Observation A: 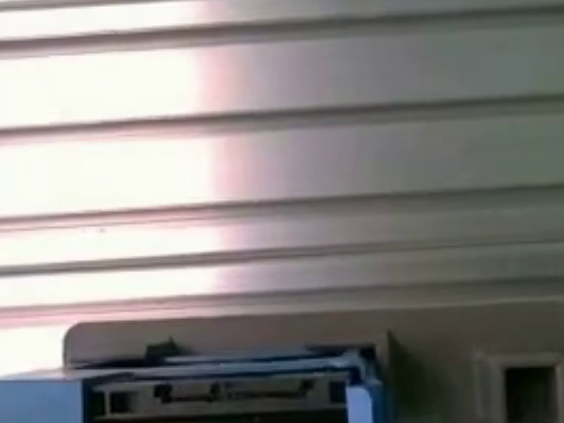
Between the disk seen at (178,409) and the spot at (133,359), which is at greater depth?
The spot at (133,359)
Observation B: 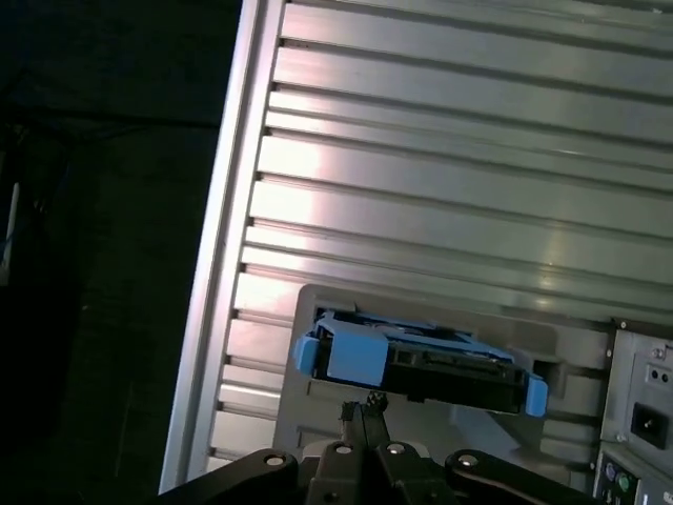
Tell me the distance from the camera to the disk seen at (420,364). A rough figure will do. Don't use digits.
Twenty centimetres
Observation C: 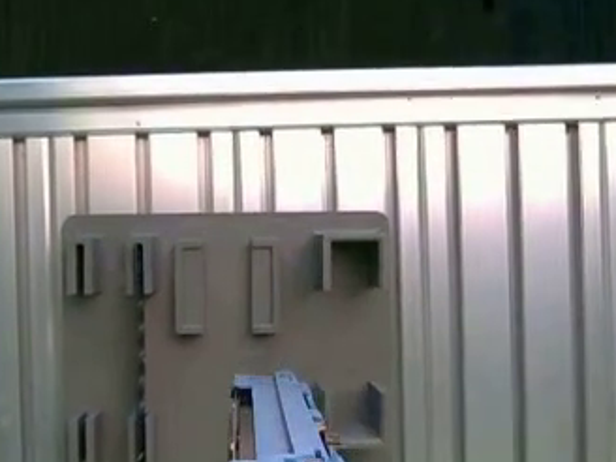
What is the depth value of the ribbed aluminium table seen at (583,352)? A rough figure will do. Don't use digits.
Fifty centimetres
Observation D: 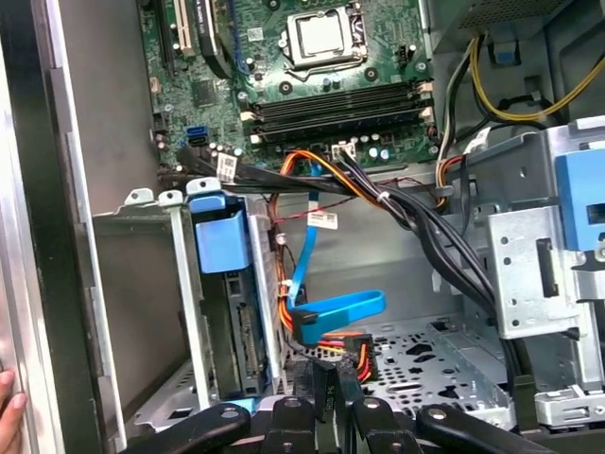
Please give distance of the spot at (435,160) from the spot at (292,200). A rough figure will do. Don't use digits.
Thirteen centimetres
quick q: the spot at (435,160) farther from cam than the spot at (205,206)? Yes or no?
Yes
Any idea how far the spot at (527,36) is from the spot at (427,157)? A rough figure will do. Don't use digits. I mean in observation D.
Fourteen centimetres
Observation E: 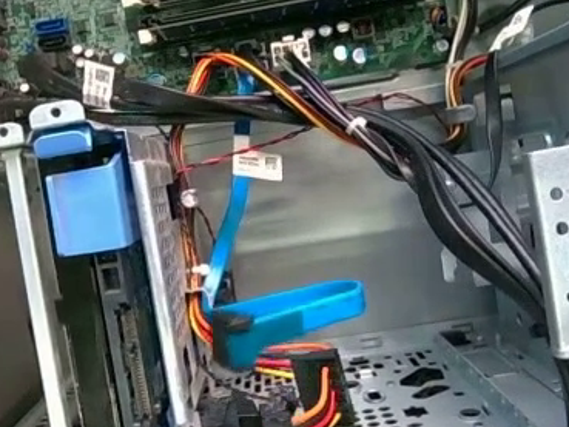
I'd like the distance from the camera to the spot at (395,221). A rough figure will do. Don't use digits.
Thirty-five centimetres
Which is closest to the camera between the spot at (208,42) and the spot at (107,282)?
The spot at (107,282)
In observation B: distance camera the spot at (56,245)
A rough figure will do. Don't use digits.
One hundred sixteen centimetres
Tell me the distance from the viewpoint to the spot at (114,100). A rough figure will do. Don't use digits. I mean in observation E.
Twenty-five centimetres
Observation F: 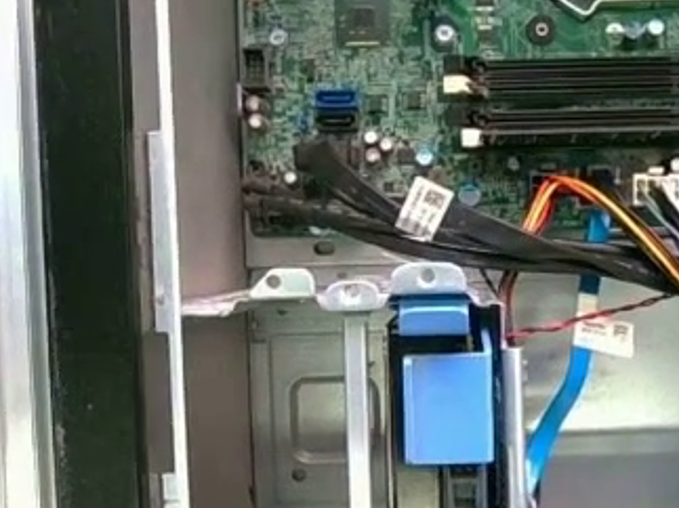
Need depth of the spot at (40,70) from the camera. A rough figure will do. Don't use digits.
Nineteen centimetres
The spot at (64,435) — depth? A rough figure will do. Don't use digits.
Nineteen centimetres
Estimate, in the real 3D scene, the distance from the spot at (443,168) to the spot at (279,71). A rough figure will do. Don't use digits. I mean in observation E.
Nine centimetres
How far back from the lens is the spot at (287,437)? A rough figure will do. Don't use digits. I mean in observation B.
Thirty-four centimetres
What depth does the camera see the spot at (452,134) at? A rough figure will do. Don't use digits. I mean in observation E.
Thirty centimetres
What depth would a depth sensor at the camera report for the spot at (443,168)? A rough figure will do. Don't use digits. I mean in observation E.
Twenty-six centimetres
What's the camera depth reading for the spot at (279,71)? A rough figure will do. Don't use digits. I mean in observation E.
Thirty centimetres
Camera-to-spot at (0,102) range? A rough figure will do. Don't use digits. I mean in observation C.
Forty-six centimetres
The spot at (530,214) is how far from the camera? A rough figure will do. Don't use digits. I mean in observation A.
Thirty-six centimetres
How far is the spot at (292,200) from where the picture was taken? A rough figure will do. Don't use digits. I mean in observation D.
Thirty-two centimetres
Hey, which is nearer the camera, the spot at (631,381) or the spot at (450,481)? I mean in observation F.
The spot at (450,481)
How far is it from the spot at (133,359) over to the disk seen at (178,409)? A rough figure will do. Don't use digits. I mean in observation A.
Fourteen centimetres
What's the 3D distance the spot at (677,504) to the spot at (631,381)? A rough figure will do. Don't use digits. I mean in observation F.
Six centimetres
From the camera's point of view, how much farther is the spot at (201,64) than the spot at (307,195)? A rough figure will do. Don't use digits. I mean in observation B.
Eighty-three centimetres
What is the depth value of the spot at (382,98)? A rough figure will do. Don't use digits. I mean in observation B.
Thirty-six centimetres
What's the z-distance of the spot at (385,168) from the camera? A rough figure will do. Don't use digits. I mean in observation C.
Forty-nine centimetres
